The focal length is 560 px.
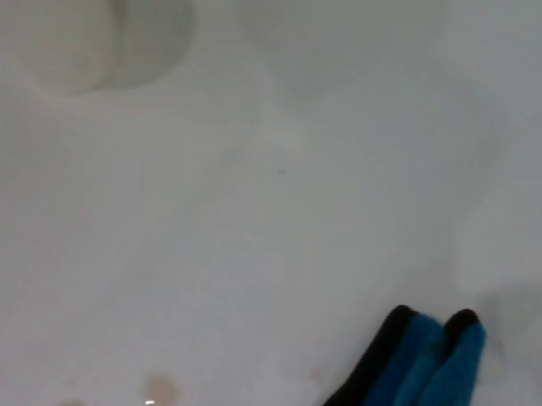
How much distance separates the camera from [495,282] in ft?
0.761

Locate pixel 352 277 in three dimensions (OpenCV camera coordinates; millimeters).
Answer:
(35, 32, 238)

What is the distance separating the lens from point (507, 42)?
9.98 inches

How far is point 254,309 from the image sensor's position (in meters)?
0.236

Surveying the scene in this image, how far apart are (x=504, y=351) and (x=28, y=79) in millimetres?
244

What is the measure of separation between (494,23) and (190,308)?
0.188 metres

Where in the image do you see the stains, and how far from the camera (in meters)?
[161, 390], 0.230 meters

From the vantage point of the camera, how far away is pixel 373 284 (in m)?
0.236

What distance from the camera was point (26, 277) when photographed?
0.813 feet

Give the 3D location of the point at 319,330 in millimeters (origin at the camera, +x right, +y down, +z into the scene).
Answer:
(20, 53, 232)

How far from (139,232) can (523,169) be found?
17.0 centimetres

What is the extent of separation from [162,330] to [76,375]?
0.039 m

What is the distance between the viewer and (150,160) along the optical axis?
0.261m

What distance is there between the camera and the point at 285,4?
0.884 feet

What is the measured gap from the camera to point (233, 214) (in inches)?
9.83
